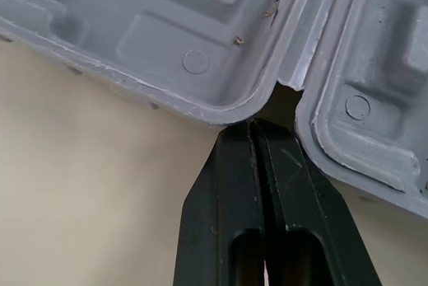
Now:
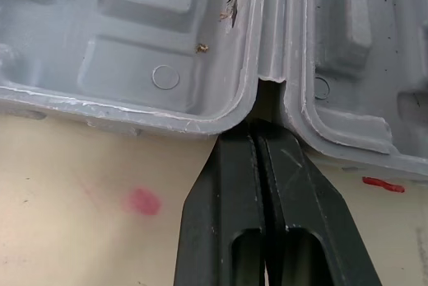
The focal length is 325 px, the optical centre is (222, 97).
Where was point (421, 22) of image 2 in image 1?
out of view
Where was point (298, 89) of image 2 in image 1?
moved
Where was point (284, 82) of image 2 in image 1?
moved
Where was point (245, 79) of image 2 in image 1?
moved
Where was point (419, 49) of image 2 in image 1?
out of view
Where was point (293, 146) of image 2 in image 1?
on the gripper
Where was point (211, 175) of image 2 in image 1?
on the gripper
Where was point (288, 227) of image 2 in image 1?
on the gripper
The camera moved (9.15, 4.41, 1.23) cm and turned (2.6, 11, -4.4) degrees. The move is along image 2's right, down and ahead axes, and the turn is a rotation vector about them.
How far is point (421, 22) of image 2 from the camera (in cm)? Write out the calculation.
In image 1: out of view, so can't triangulate
Depth ≈ 11.6 cm
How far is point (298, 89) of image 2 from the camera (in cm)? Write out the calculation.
In image 1: it moved, so can't triangulate
Depth ≈ 8.2 cm
